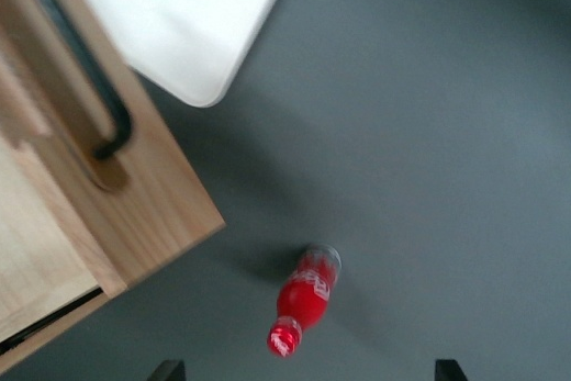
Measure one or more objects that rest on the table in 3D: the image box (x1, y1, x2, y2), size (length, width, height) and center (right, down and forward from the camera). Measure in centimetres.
1. red soda bottle: [267, 245, 342, 357], [4.9, 3.8, 19.1], [2.6, 10.7, 45.6] cm

